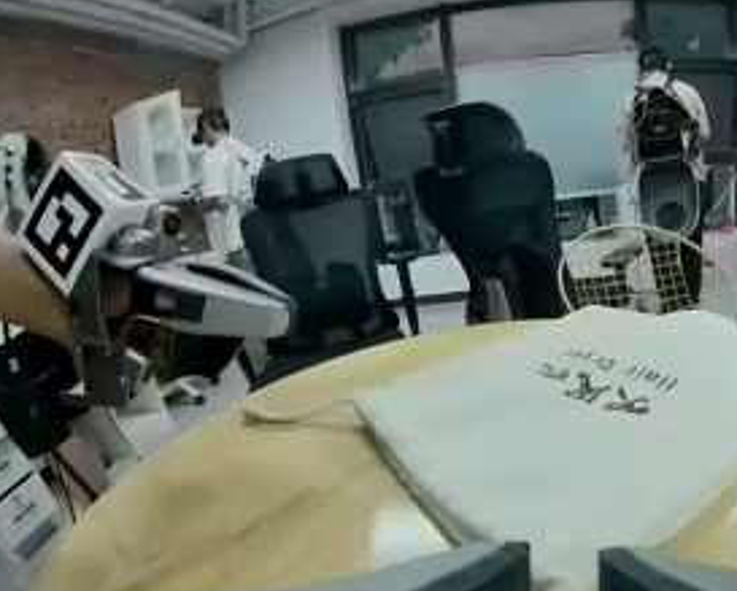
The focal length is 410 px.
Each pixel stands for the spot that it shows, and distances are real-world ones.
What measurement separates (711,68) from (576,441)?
4143 millimetres

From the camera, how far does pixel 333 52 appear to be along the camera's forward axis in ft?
11.884

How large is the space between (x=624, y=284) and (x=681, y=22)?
10.750 ft

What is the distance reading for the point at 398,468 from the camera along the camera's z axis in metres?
0.250

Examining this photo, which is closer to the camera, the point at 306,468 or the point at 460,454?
the point at 460,454

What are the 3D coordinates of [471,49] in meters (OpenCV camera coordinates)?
(0.741, -2.212, 3.399)

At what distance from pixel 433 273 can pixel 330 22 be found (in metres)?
2.467

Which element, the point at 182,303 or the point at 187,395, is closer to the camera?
the point at 182,303

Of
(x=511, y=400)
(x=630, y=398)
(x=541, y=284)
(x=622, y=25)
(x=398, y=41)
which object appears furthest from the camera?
(x=398, y=41)

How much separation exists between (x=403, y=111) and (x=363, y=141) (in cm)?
46.5

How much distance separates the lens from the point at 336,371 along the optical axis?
1.486 ft

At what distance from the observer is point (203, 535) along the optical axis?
254 mm

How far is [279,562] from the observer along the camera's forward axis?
211 millimetres

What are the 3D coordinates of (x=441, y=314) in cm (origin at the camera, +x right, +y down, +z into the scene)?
(60.8, 15.7, 353.2)

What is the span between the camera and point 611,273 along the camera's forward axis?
3.784ft

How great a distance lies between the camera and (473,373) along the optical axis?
12.57 inches

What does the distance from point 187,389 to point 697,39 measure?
486.8cm

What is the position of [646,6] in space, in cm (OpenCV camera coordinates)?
(209.1, -266.8, 264.9)

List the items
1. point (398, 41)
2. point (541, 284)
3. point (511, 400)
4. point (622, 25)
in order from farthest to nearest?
point (398, 41) → point (622, 25) → point (541, 284) → point (511, 400)

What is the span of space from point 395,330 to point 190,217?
94.05 inches

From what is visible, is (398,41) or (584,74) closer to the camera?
(584,74)

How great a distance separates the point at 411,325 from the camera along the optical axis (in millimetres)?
1427

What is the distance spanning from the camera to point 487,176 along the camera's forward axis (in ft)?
3.477
